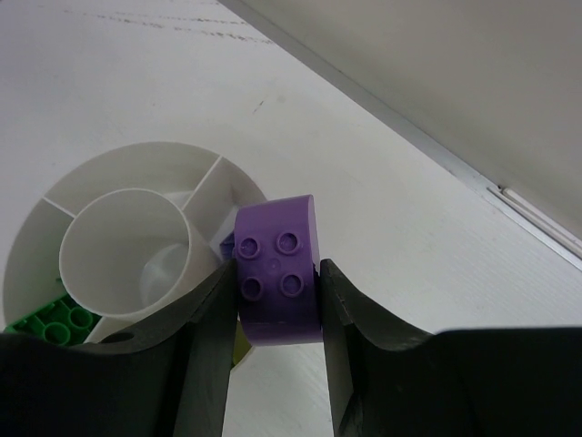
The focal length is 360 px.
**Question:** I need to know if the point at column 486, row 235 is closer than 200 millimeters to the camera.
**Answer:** no

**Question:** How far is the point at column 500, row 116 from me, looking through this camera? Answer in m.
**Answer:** 0.289 meters

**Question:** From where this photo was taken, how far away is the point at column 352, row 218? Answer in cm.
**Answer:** 30.1 centimeters

